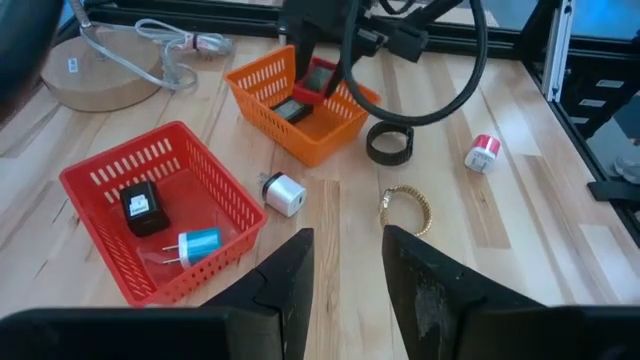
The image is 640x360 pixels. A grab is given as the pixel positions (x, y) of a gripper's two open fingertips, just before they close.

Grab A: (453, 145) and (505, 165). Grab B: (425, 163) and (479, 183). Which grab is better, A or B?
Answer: A

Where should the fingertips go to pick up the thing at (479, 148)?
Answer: [[458, 149], [499, 166]]

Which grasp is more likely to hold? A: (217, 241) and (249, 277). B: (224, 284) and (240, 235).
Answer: A

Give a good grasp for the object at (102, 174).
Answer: [[80, 250], [127, 220]]

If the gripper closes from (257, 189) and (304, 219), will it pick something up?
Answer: Yes

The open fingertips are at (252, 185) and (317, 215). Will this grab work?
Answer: Yes

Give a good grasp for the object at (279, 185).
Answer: [[252, 190], [316, 209]]

